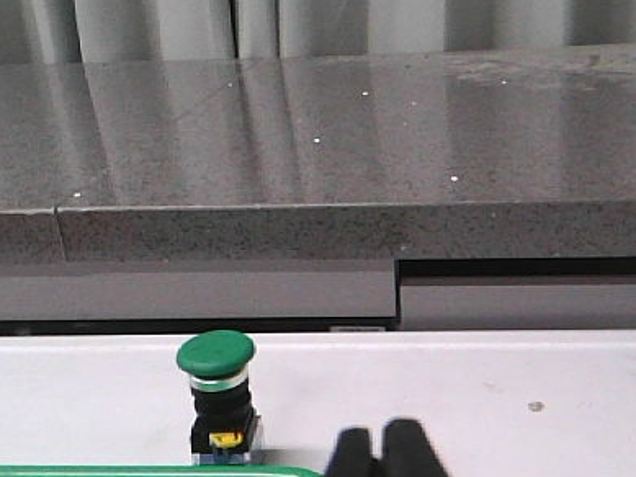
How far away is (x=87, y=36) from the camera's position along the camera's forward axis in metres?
1.058

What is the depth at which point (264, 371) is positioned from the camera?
524 mm

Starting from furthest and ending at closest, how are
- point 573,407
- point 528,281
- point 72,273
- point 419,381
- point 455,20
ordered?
point 455,20, point 72,273, point 528,281, point 419,381, point 573,407

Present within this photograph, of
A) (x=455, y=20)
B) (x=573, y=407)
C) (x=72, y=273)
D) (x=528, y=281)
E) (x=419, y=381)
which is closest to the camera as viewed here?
(x=573, y=407)

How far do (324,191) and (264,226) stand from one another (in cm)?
4.9

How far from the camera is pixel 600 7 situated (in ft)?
3.301

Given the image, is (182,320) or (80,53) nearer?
(182,320)

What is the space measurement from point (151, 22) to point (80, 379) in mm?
643

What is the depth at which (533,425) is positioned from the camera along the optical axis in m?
0.446

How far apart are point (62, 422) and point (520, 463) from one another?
0.883 ft

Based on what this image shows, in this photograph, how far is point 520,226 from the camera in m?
0.509

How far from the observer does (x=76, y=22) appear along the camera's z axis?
3.524 ft

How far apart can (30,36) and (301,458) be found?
0.830m

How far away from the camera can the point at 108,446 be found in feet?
1.522

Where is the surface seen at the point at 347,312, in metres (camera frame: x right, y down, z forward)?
(0.021, 0.053, 0.571)

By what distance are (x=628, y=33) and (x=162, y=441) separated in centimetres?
82.3

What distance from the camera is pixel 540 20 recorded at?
99.3 cm

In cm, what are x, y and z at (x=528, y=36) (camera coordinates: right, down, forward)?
(26.2, -25.1, 99.6)

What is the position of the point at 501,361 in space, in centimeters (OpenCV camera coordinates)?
(11.8, 8.0, 51.1)

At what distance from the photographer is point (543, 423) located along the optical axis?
0.446 metres

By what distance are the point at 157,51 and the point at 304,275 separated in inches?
24.08

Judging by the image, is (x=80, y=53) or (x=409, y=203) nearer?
(x=409, y=203)

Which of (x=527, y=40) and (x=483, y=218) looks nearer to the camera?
(x=483, y=218)
